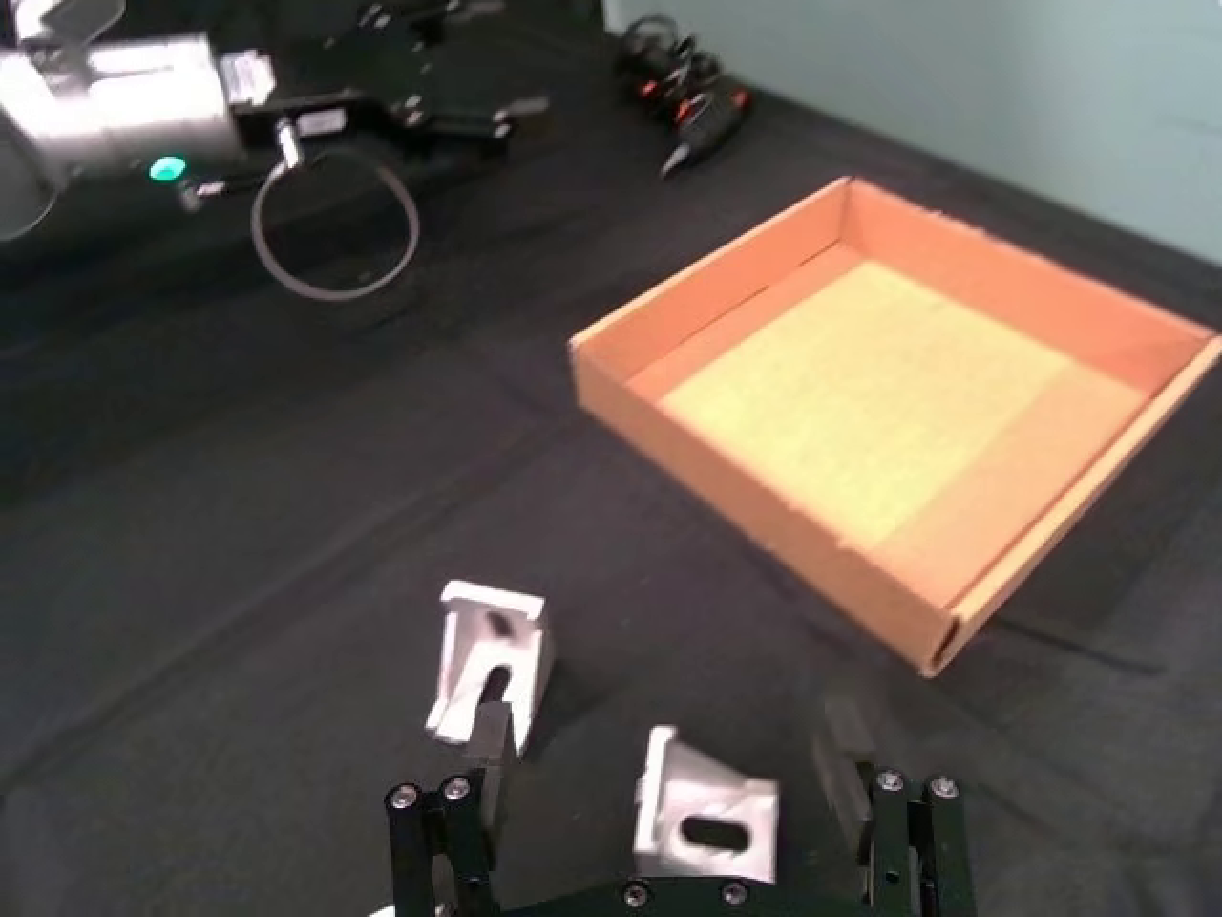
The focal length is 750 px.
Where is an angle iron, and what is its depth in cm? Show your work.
Location: (703, 812)
Edges: (636, 799), (777, 808)
Size in pixels = √((777 − 636)² + (808 − 799)²) = 141 px
True size ≈ 4.5 cm
Depth = focal length × true size ÷ size in pixels = 750 × 4.5 ÷ 141 = 23.9 cm
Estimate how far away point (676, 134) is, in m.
0.52
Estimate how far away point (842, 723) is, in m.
0.15
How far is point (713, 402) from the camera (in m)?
0.36
